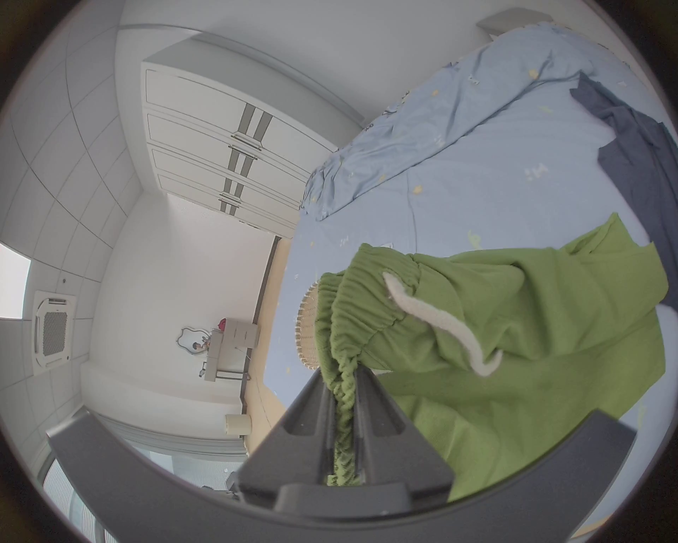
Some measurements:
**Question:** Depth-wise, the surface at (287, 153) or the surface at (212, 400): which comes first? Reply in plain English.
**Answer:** Comparing the surface at (287, 153) with the surface at (212, 400), the nearer to the camera is the surface at (287, 153).

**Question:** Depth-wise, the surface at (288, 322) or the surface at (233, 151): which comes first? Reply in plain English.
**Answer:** Comparing the surface at (288, 322) with the surface at (233, 151), the nearer to the camera is the surface at (288, 322).

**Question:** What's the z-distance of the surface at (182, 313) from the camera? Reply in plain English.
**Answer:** The camera is separated from the surface at (182, 313) by 2.36 m.

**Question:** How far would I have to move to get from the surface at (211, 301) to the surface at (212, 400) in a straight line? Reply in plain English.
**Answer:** The surface at (211, 301) and the surface at (212, 400) are 1.71 m apart.

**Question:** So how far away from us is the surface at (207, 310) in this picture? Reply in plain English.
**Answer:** The surface at (207, 310) lies at roughly 2.62 m from the camera.

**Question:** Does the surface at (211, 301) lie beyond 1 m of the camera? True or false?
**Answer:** True.

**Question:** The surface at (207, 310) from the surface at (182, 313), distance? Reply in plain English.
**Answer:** The 3D distance between the surface at (207, 310) and the surface at (182, 313) comes to 0.44 m.

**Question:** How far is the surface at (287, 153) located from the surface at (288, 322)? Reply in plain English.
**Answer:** Straight-line distance, the surface at (287, 153) to the surface at (288, 322): 1.13 m.

